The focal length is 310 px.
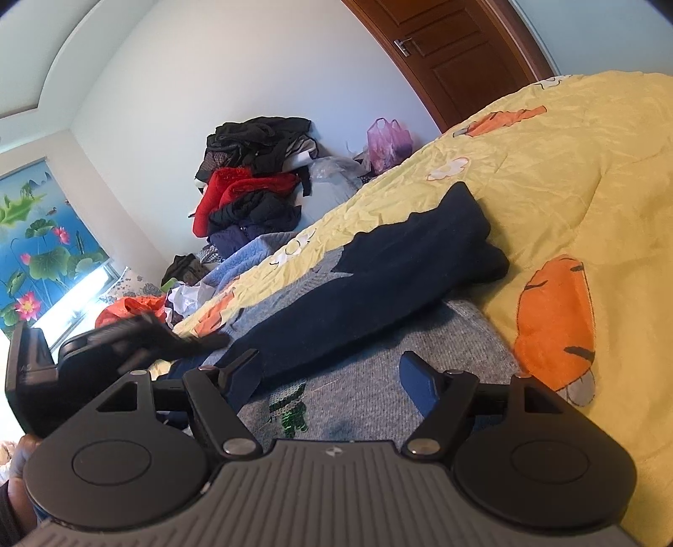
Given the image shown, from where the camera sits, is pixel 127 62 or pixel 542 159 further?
pixel 127 62

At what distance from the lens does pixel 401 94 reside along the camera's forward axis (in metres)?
1.841

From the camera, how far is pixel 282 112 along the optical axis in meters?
1.994

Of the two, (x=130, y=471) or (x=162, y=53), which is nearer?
(x=130, y=471)

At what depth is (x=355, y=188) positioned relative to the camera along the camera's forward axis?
174.7cm

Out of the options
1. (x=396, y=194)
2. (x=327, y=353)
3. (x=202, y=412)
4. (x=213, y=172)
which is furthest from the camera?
(x=213, y=172)

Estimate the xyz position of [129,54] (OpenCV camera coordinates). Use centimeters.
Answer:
(-177.1, -198.1, 174.2)

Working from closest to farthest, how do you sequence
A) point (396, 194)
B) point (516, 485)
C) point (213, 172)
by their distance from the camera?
point (516, 485) → point (396, 194) → point (213, 172)

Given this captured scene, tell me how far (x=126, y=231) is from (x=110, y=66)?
164.8 centimetres

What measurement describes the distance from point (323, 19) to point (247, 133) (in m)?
1.026

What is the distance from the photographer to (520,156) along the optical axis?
0.263m

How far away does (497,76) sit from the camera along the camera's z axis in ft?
5.277

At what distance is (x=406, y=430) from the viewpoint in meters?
0.128

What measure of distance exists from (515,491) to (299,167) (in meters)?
1.924

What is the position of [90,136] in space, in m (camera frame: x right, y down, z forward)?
(-2.399, -1.438, 2.147)

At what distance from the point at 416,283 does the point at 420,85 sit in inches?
83.33

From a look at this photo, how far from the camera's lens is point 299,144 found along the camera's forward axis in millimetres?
1857

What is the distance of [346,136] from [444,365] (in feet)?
7.124

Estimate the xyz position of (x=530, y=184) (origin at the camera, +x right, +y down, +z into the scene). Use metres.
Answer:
(0.166, -0.082, 0.216)

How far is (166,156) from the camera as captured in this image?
87.69 inches

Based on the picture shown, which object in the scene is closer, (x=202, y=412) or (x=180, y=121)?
(x=202, y=412)

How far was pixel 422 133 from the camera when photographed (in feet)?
6.415

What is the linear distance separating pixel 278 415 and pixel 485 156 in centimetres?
35.2
